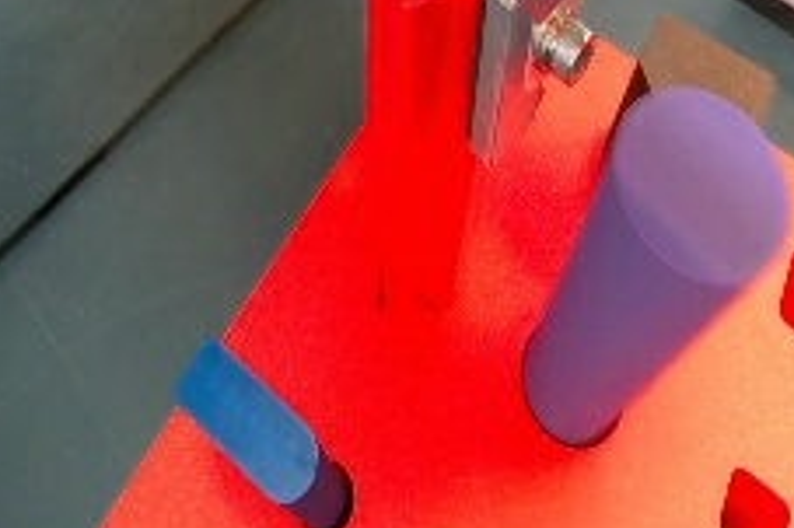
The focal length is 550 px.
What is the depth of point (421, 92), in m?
0.133
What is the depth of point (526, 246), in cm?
20.6
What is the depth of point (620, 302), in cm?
11.5
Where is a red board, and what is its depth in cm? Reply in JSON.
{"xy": [438, 445], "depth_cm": 17.9}
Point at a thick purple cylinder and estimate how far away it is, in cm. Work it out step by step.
Pixel: (690, 201)
Edge pixels: (579, 243), (724, 303)
Apparent size = √((724 − 579)² + (303 − 243)²) = 157 px
Actual size ≈ 3.1 cm
Depth = focal length × actual size / apparent size = 550 × 3.1 / 157 = 10.9 cm
